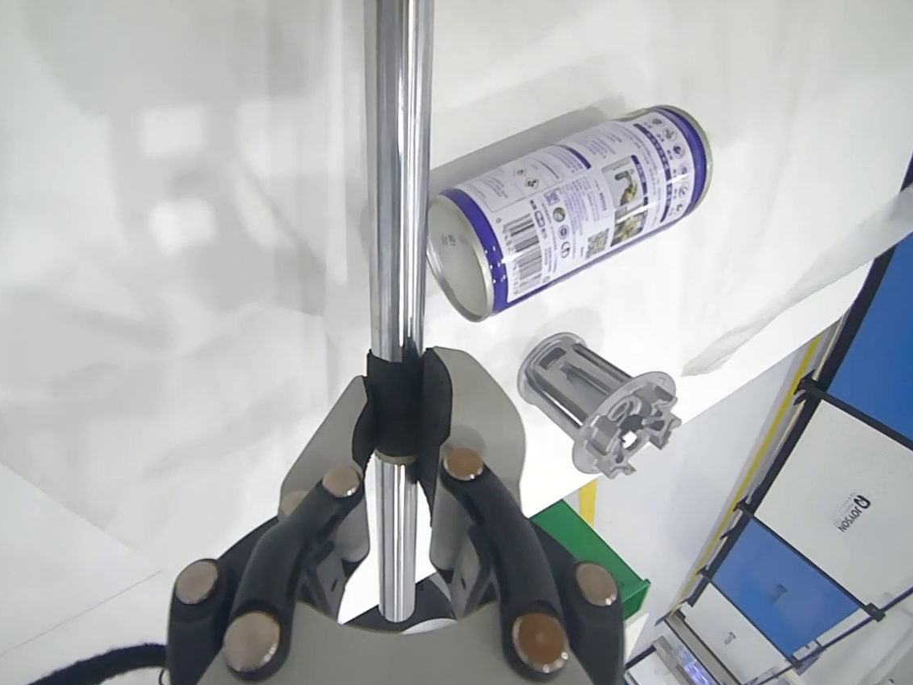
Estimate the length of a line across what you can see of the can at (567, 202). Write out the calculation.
Real span ≈ 4.4 cm
Edges: (542, 147), (597, 264)
Apparent span = √((597 - 542)² + (264 - 147)²) = 129 px
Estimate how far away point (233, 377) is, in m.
0.152
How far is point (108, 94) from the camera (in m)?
0.095
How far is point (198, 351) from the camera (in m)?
0.141
